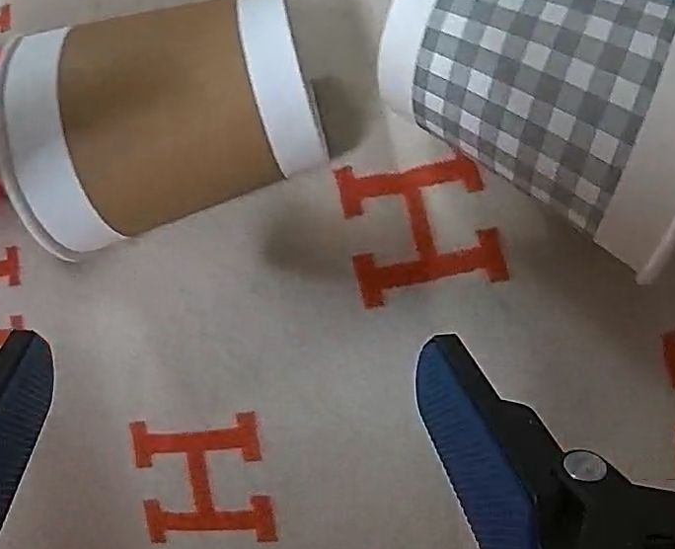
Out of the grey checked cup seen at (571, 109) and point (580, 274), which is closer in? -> The grey checked cup seen at (571, 109).
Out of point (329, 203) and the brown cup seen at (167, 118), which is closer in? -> The brown cup seen at (167, 118).
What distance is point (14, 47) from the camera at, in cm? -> 15cm.
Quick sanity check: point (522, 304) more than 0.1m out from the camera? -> Yes.
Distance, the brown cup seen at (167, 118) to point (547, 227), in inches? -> 5in.
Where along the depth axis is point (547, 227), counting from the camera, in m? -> 0.18m.
